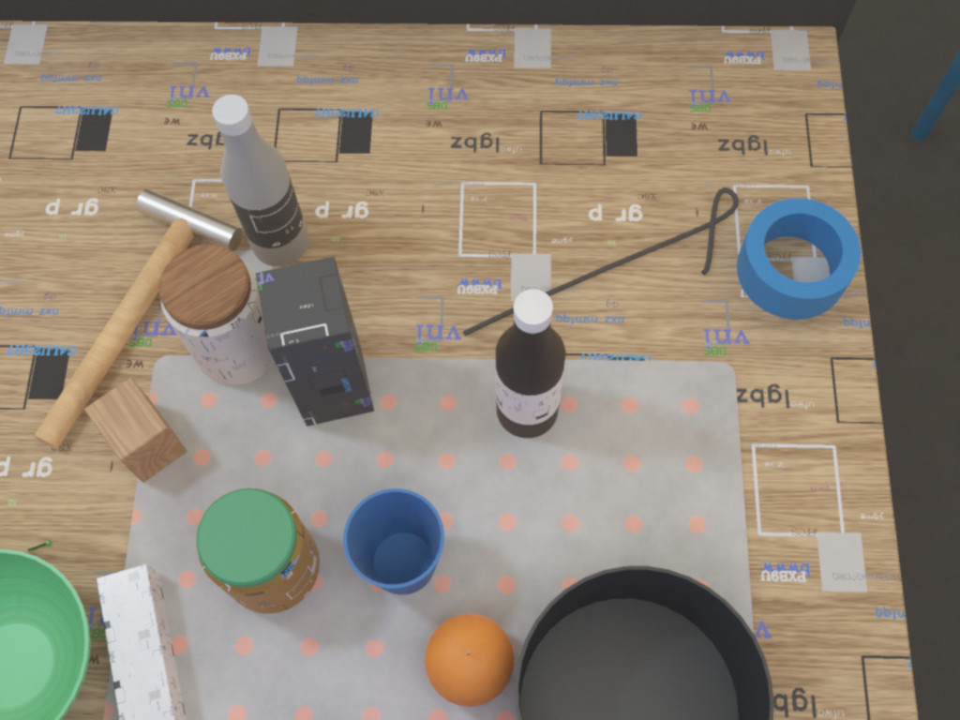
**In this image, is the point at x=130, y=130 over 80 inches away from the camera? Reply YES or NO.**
NO.

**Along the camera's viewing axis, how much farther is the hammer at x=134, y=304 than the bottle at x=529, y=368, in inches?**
About 7.2 inches.

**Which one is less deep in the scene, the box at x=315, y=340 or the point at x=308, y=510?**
The box at x=315, y=340.

